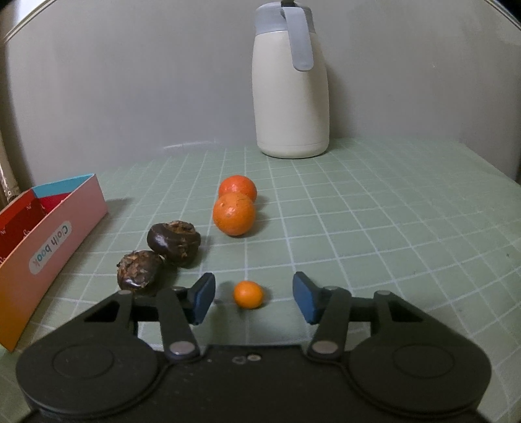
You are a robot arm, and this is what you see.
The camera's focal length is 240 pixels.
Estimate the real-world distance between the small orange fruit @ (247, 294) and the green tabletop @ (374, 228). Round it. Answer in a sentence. A string stretched from the small orange fruit to the green tabletop would measure 15cm.
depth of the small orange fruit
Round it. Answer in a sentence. The small orange fruit lies at roughly 15cm from the camera.
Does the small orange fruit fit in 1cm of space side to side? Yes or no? No.
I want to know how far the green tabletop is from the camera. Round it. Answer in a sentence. The image puts the green tabletop at a depth of 22cm.
